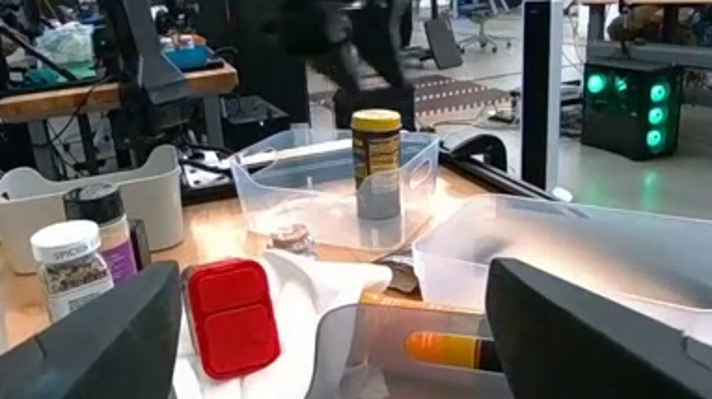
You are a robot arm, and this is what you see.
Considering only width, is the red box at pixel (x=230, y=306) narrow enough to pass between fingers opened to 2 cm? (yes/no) no
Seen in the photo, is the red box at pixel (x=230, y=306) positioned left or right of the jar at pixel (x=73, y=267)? right
